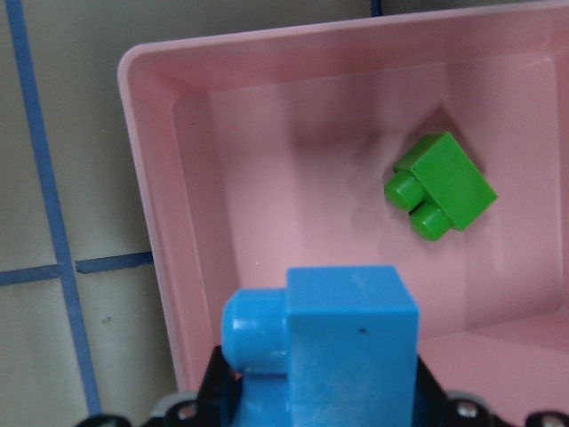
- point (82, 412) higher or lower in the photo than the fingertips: lower
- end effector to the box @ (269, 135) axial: 15 cm
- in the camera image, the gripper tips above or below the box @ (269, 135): below
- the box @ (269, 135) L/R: left
